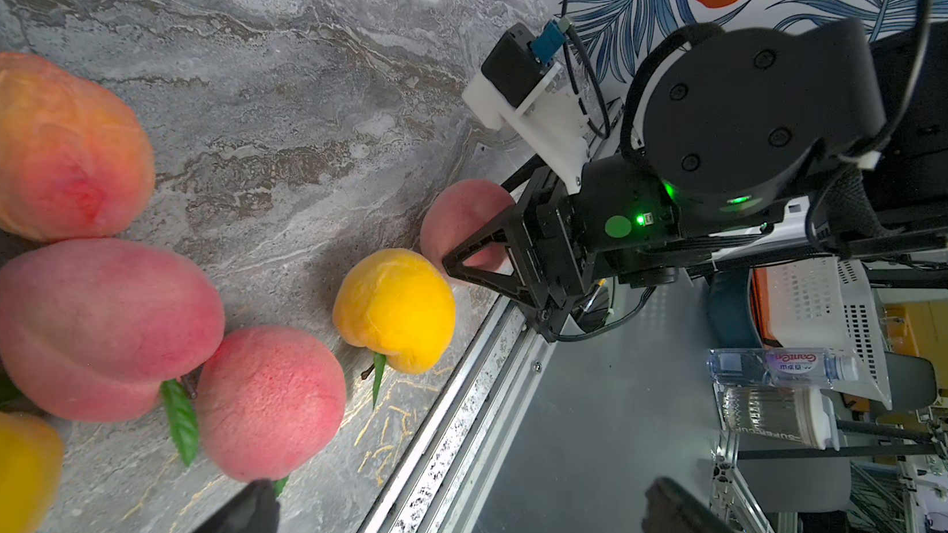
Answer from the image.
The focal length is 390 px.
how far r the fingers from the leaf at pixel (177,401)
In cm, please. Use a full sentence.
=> The leaf at pixel (177,401) lies roughly 15.6cm from the fingertips.
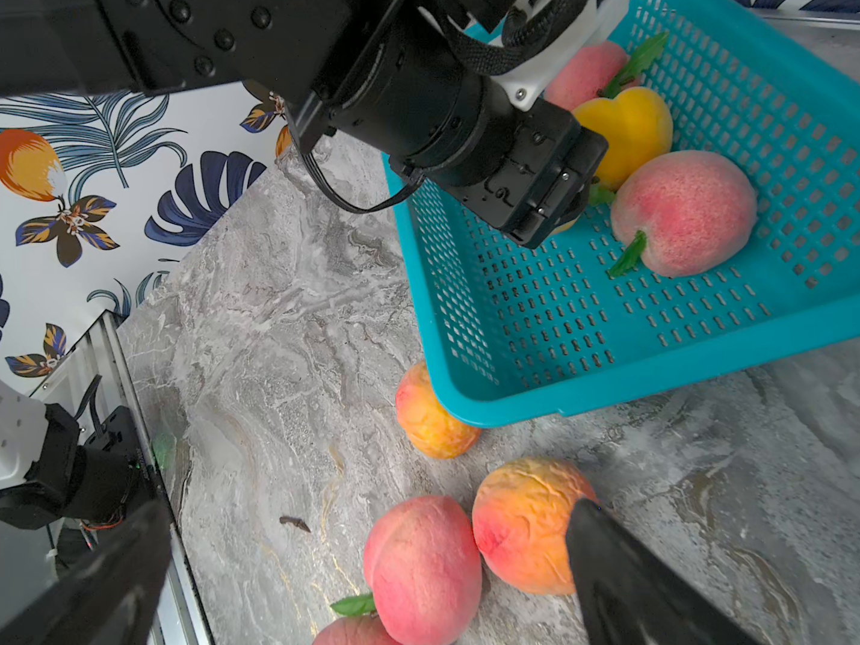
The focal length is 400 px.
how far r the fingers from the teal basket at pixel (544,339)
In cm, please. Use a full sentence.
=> The teal basket at pixel (544,339) lies roughly 27.4cm from the fingertips.
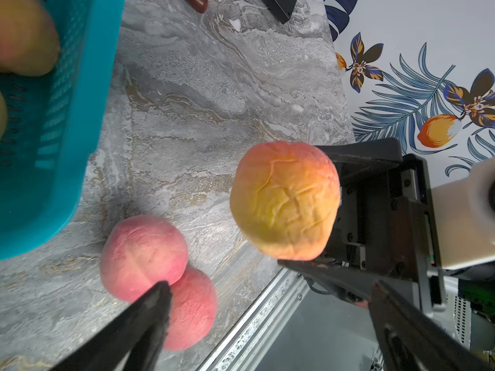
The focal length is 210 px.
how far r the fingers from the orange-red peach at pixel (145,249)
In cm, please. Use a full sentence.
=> The orange-red peach at pixel (145,249) lies roughly 14.7cm from the fingertips.
